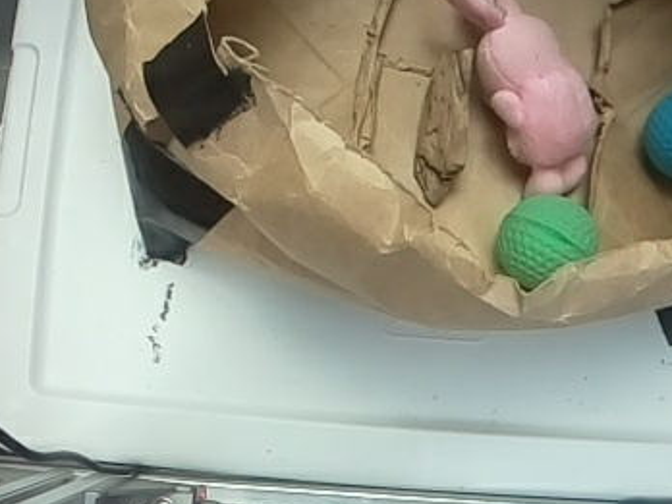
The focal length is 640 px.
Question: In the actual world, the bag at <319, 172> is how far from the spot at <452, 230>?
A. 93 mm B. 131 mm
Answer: B

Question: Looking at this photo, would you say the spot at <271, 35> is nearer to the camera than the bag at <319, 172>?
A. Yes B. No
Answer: B

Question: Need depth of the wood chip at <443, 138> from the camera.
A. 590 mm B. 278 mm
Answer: B

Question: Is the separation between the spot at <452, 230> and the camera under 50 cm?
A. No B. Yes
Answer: B

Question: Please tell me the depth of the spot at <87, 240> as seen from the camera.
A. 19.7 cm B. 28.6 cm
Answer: B

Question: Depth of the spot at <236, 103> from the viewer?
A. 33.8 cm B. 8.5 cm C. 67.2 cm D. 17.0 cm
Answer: D

